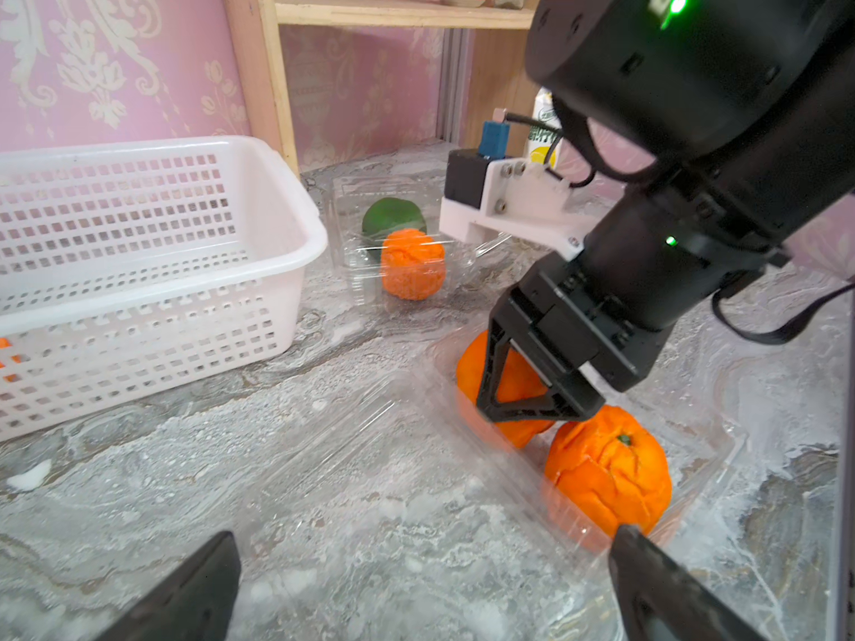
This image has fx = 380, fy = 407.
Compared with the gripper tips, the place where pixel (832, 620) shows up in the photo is lower.
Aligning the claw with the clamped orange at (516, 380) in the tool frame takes 2.0 in right and 1.3 in down.
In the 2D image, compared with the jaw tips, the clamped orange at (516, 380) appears higher.
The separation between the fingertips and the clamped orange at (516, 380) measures 5.3 in.
